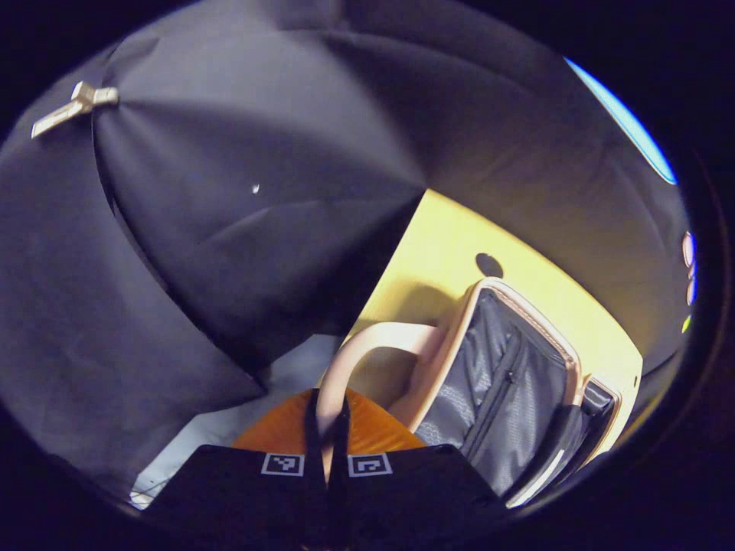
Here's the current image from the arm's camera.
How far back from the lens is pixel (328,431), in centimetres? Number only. 9.5
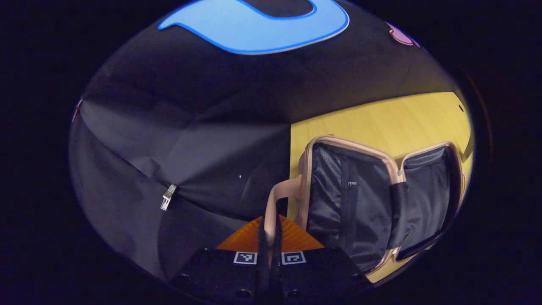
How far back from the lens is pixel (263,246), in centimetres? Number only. 7.9
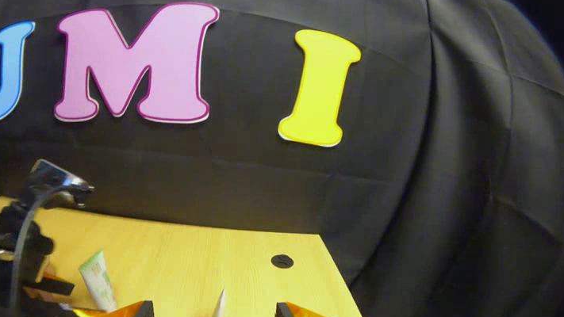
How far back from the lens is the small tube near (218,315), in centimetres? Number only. 30.0
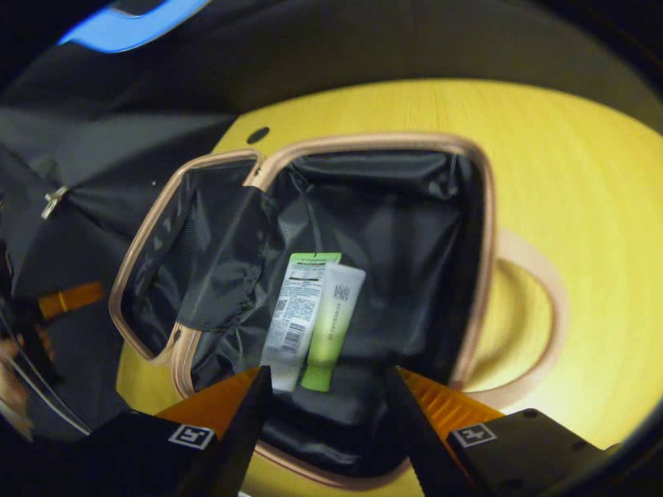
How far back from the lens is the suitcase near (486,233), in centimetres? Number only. 15.6
